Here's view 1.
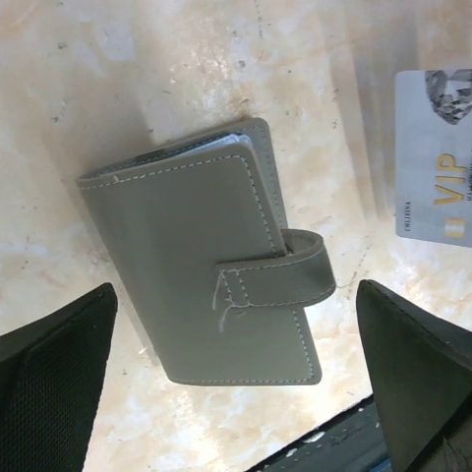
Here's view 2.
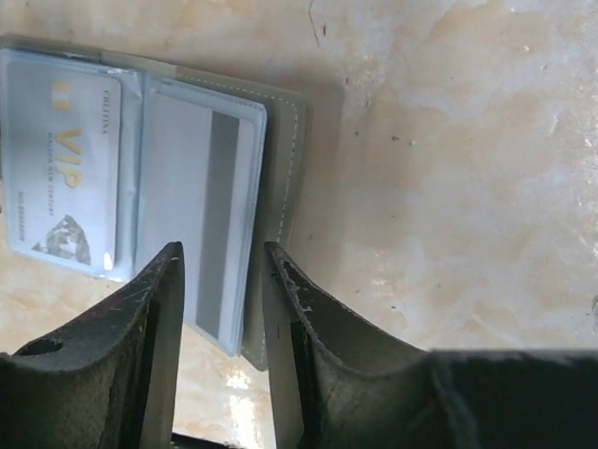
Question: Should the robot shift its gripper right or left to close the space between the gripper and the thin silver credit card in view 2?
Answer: Left

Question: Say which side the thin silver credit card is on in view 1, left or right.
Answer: Right

